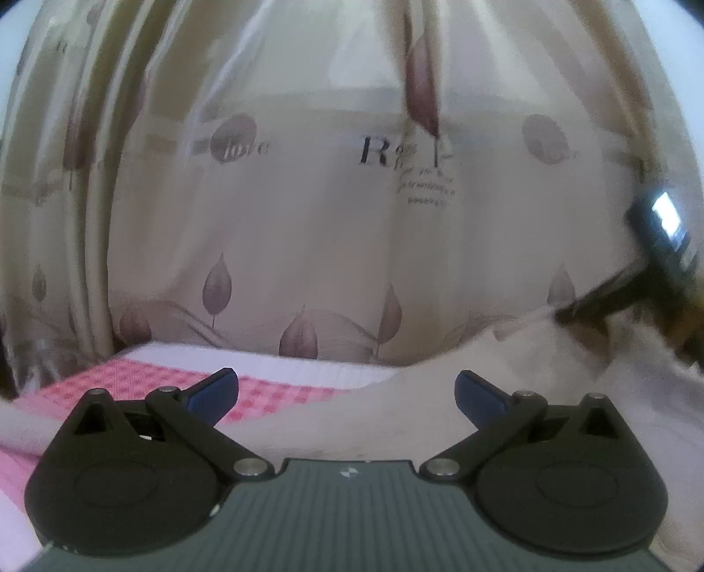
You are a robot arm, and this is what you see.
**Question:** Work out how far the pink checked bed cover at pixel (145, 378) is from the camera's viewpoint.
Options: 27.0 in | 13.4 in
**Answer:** 13.4 in

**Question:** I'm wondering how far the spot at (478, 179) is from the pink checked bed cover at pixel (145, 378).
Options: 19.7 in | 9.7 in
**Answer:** 19.7 in

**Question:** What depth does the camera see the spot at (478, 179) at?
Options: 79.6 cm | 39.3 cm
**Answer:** 39.3 cm

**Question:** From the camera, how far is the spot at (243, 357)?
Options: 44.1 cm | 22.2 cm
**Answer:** 44.1 cm

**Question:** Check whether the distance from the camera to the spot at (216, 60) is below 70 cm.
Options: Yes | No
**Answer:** Yes

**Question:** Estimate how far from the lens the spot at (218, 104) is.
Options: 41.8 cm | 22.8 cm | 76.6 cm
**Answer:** 41.8 cm

